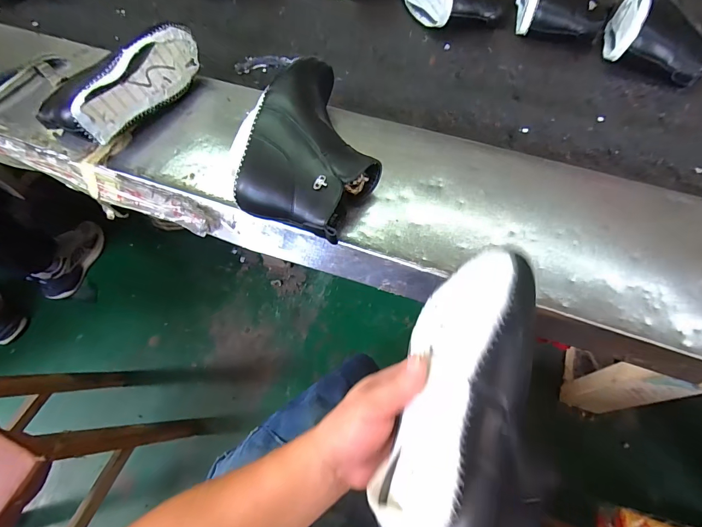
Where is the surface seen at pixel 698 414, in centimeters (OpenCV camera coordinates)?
(90.9, 39.5, 94.6)

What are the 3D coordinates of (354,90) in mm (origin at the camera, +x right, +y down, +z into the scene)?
(5, -303, 633)

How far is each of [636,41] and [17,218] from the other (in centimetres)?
164.3

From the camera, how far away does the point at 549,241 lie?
0.43m

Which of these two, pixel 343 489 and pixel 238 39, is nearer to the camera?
pixel 343 489

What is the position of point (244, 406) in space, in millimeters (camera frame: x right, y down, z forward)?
(-298, 401, 1015)

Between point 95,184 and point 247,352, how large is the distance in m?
0.67

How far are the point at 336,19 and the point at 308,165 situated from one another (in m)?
0.51

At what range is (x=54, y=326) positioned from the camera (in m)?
1.11

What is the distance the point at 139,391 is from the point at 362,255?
920 mm

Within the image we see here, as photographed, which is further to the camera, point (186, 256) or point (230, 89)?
point (186, 256)

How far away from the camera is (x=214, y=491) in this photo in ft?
0.98

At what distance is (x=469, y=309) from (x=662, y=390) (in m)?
0.67

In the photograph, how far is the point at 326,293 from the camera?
1.16 metres

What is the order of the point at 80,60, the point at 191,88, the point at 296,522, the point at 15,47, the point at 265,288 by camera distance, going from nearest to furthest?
the point at 296,522
the point at 191,88
the point at 80,60
the point at 15,47
the point at 265,288

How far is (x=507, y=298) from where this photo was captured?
0.28m

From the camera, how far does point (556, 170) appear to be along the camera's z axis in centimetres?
47.2

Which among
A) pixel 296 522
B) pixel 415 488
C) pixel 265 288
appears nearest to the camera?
pixel 415 488

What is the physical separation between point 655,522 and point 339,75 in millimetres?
838

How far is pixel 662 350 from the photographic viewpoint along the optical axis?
1.223 feet

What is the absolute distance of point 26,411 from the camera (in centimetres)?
77.9

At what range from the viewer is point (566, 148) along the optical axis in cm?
55.4

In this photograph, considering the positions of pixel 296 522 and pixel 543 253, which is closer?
pixel 296 522
